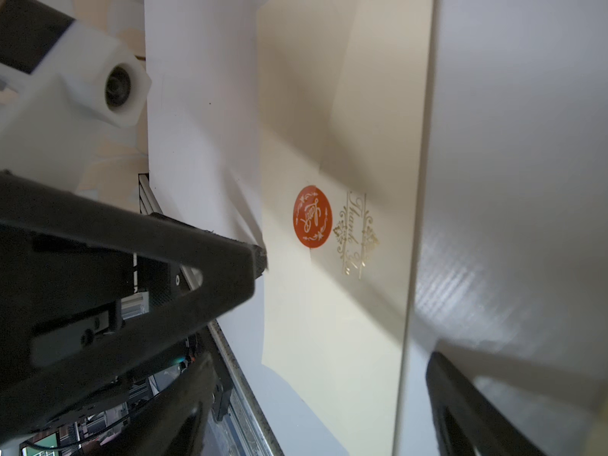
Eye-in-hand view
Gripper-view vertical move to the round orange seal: up
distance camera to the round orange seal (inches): 5.4
